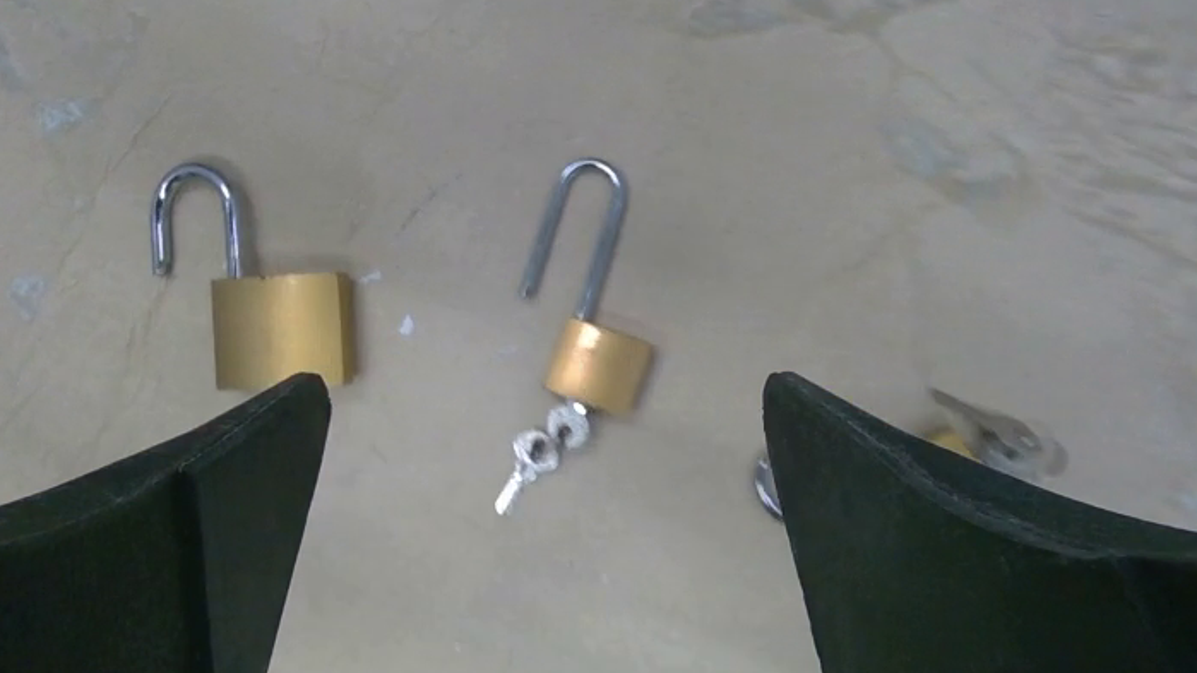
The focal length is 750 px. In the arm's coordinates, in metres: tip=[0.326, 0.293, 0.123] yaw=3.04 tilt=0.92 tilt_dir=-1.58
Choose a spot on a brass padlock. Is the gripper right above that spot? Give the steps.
Brass padlock: pixel (283, 315)
Where the gripper would land: (583, 362)
Error right in the image ≈ -0.103 m
Error up in the image ≈ 0.016 m
Image right, in the arm's axes = (cos(yaw), sin(yaw)) = (cos(3.04), sin(3.04)) = (-0.995, 0.101)
Image up, in the arm's axes = (-sin(yaw), cos(yaw)) = (-0.101, -0.995)
Move = error right · image right + error up · image up = -0.103 · (-0.995, 0.101) + 0.016 · (-0.101, -0.995) = (0.101, -0.026) m
Target = tip + move = (0.326, 0.293) + (0.101, -0.026) = (0.427, 0.267) m
Distance to move = √(0.101² + (-0.026)²) = 0.104 m
Lined up (within 0.02 m)? 0.104 ≥ 0.02, so no
